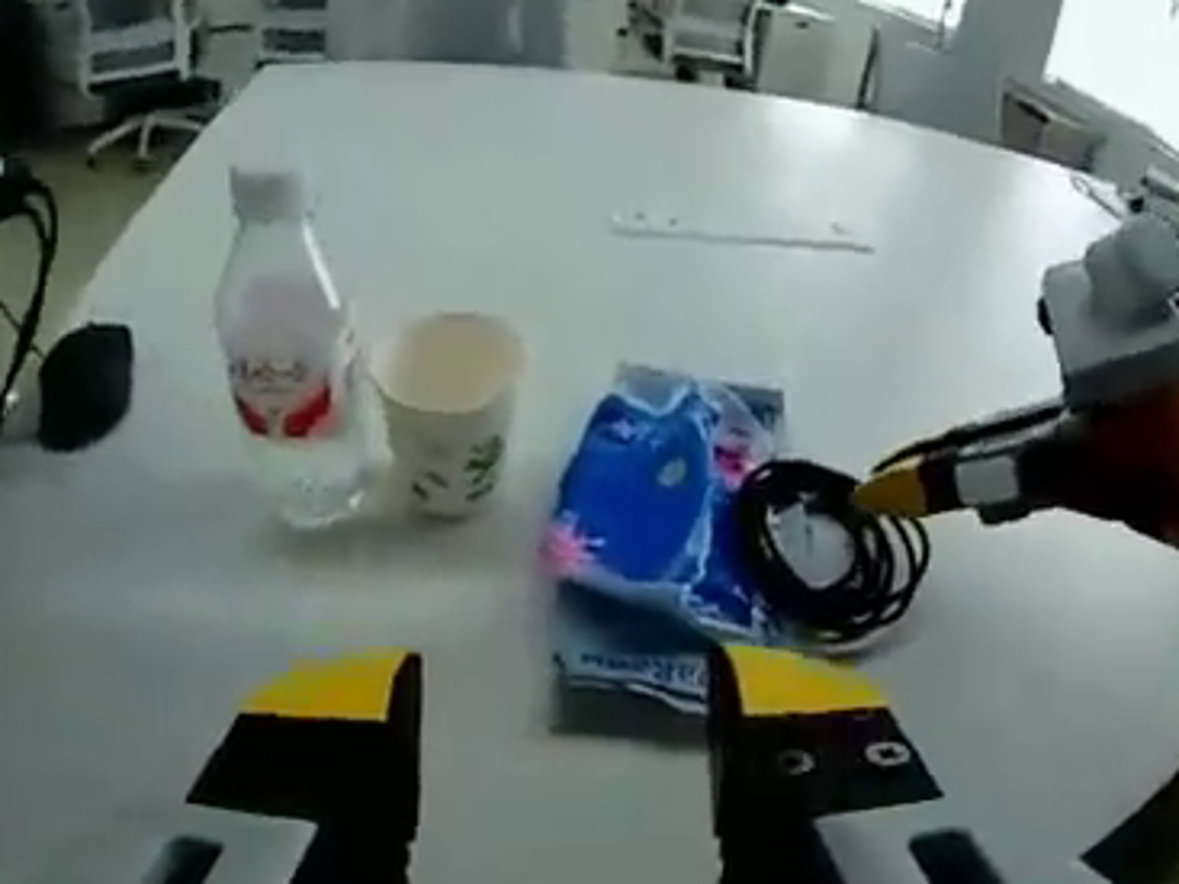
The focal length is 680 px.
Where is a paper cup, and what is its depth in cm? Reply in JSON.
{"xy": [451, 371], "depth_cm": 30.5}
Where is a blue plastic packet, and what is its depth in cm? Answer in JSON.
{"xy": [663, 458], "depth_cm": 33.5}
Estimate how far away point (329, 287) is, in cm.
24.7
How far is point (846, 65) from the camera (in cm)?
333.2
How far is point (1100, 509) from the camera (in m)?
0.22
